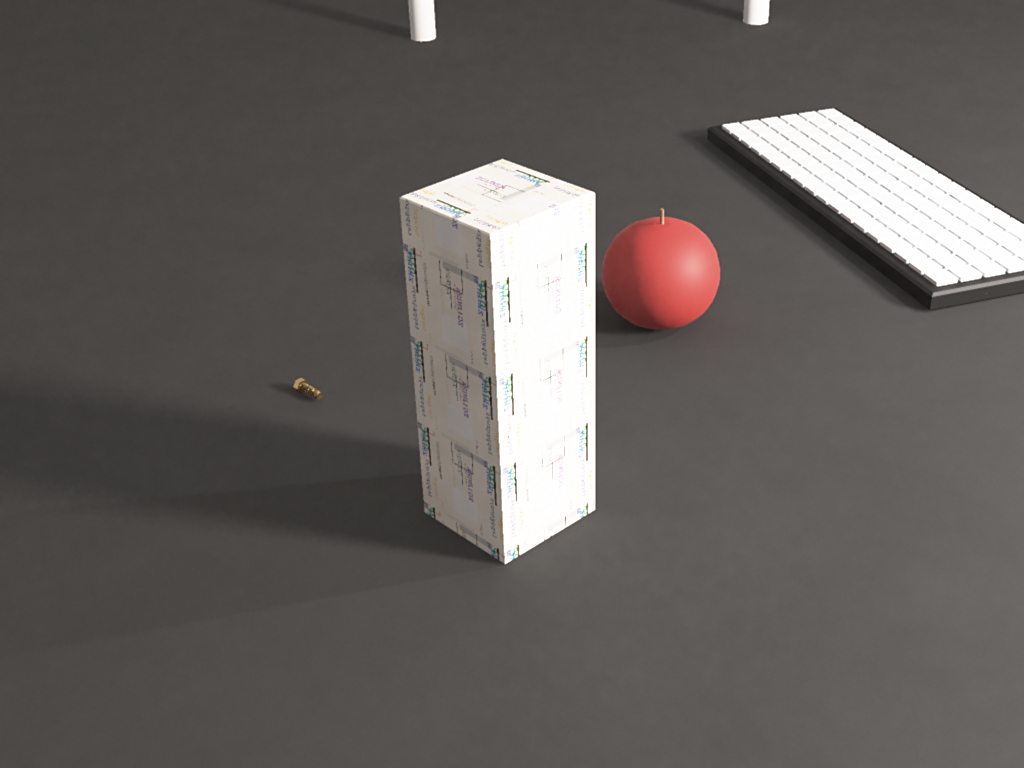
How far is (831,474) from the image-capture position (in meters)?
0.753

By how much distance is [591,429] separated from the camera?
27.64 inches

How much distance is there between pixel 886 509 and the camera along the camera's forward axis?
2.372 ft

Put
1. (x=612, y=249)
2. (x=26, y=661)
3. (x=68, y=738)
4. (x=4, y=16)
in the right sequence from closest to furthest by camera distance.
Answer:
(x=68, y=738) → (x=26, y=661) → (x=612, y=249) → (x=4, y=16)

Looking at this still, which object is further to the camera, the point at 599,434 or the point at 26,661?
the point at 599,434

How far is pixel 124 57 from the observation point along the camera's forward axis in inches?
58.75

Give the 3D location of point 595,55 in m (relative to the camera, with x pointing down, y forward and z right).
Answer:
(-0.353, 1.442, 0.090)

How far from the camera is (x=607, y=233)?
1044 mm

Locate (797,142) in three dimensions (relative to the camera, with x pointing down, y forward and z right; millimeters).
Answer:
(-207, 1152, 245)

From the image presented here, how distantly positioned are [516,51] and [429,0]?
0.388ft

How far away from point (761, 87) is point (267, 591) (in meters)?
0.851

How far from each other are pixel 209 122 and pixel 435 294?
0.728 meters

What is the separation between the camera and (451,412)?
676mm

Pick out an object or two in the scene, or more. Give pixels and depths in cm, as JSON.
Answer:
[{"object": "box", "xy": [503, 352], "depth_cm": 63.2}, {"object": "keyboard", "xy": [884, 205], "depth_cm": 103.7}]

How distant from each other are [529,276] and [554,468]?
0.116 metres

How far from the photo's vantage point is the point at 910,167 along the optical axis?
3.600ft

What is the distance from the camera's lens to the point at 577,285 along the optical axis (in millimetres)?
652

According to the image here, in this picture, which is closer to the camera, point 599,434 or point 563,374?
point 563,374
